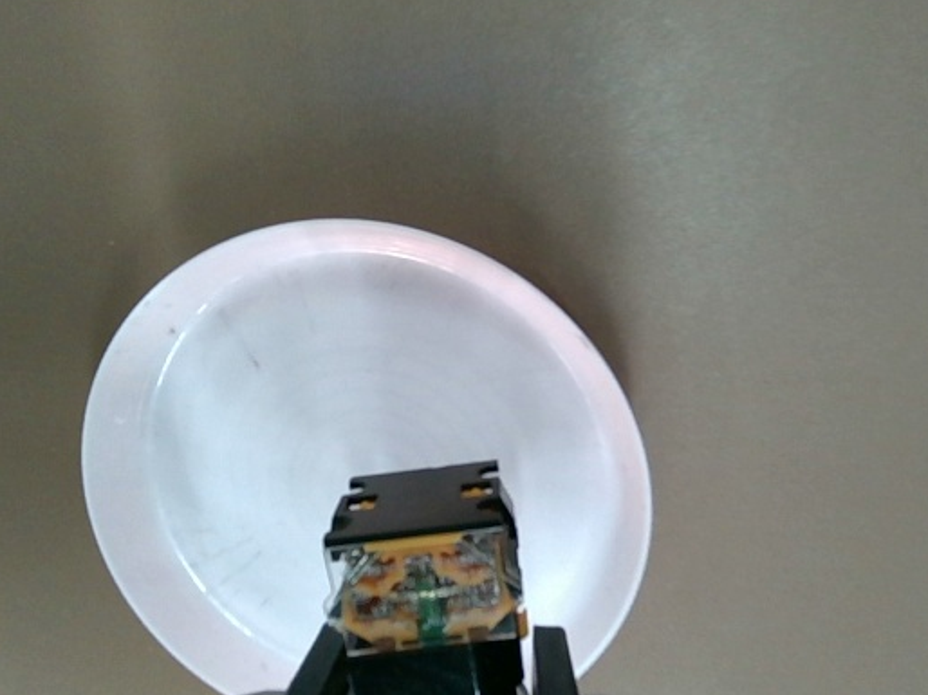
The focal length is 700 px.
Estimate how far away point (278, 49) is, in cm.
20.0
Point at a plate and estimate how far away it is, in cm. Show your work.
Position in the image: (315, 354)
Edges: (84, 470), (637, 434)
Size in the image = √((637 − 84)² + (470 − 434)²) = 554 px
Real size ≈ 18.3 cm
Distance from the camera = focal length × real size ÷ size in the image = 700 × 18.3 ÷ 554 = 23.1 cm
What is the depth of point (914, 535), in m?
0.232
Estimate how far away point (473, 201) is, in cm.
21.0
